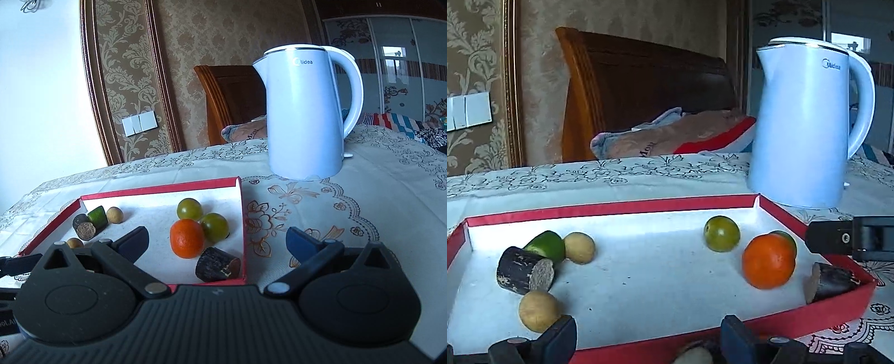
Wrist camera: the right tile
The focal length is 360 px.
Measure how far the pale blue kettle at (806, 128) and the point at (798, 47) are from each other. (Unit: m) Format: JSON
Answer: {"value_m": 0.109}
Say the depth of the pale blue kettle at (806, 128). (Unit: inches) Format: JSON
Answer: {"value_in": 18.0}
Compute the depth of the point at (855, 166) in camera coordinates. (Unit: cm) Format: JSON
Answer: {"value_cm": 74.4}
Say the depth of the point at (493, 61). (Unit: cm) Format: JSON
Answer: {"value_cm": 90.9}
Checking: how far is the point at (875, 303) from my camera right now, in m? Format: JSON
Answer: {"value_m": 0.257}
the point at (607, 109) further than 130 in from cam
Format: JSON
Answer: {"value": false}
